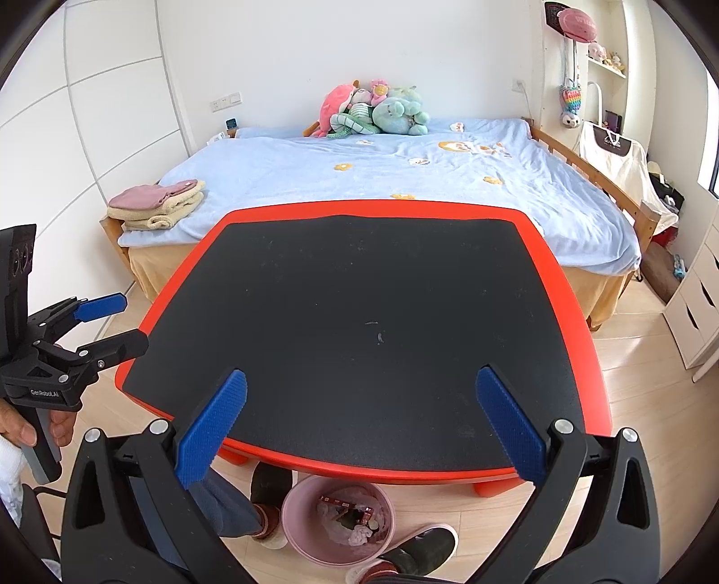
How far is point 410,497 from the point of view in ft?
1.771

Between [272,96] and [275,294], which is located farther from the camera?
[272,96]

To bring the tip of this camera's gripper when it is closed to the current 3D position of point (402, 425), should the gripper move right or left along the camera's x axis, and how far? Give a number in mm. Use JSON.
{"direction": "right", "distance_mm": 44}

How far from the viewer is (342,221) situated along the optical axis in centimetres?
54.0

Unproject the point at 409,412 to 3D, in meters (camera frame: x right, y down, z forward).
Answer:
(0.053, 0.126, 0.266)

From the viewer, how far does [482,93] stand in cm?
117.0

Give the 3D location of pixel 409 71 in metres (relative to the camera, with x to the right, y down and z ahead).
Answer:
(0.281, -1.233, 1.173)

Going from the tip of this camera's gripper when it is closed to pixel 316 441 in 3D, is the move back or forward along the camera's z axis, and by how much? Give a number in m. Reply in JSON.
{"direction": "forward", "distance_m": 0.123}

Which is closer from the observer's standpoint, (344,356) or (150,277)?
(344,356)

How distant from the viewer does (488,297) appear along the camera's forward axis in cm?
36.3

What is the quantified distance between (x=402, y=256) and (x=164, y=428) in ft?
1.367

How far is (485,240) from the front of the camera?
17.98 inches

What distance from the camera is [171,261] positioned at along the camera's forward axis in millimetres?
818

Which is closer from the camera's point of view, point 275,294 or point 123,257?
point 275,294

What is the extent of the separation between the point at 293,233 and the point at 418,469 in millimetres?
460

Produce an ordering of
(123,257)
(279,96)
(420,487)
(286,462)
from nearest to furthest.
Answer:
(286,462) < (420,487) < (123,257) < (279,96)

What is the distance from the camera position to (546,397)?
246mm

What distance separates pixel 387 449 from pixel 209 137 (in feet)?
7.100

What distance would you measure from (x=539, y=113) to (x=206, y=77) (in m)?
2.109

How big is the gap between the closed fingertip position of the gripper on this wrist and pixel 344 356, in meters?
0.200

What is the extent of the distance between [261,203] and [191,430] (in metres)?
0.813

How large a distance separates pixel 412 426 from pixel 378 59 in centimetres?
169.6

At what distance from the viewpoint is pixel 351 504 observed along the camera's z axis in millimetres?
524

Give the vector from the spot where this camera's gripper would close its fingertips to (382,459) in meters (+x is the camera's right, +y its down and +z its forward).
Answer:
(0.022, 0.127, 0.104)

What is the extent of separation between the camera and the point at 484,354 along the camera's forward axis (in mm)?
302

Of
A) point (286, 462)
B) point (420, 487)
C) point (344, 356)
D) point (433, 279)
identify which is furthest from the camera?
point (420, 487)

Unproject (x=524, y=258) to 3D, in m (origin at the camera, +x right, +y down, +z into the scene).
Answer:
(0.285, -0.058, 0.414)
